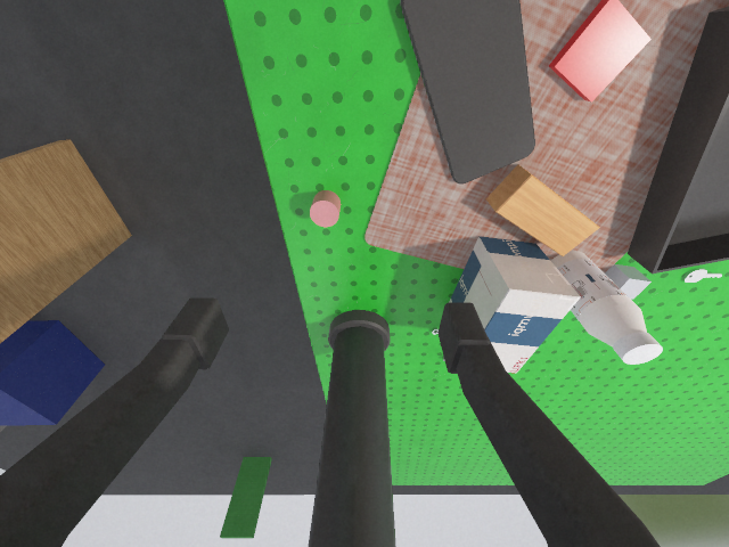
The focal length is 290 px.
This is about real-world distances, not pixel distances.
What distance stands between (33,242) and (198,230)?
0.492m

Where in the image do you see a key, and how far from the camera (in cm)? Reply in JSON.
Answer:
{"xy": [698, 275], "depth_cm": 35.4}

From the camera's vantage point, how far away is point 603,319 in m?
0.271

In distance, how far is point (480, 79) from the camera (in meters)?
0.224

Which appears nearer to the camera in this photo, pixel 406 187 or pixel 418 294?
pixel 406 187

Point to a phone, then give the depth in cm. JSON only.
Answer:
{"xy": [474, 81], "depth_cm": 22.5}

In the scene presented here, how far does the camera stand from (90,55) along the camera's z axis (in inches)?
35.03

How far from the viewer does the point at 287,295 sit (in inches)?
60.08

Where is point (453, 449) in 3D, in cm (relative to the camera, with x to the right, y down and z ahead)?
(22.2, 43.7, 71.2)

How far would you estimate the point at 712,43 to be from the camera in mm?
207

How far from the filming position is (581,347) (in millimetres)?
451

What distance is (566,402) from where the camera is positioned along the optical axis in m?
0.562

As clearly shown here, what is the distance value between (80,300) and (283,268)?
3.844 feet

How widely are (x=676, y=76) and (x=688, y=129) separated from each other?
4.3cm

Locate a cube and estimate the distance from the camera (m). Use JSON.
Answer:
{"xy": [628, 279], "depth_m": 0.328}

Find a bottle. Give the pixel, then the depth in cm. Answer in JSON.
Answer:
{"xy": [607, 310], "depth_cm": 27.0}

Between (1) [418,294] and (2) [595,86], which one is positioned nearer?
(2) [595,86]

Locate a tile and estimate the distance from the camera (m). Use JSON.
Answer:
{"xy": [599, 49], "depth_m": 0.211}

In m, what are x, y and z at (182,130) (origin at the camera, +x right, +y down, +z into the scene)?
(-0.648, -0.510, 1.022)

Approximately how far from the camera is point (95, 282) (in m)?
1.479

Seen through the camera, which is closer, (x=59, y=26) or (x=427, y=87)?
(x=427, y=87)

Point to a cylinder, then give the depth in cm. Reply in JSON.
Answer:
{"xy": [325, 209], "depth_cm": 28.0}

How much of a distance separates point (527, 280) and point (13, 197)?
1.381 m
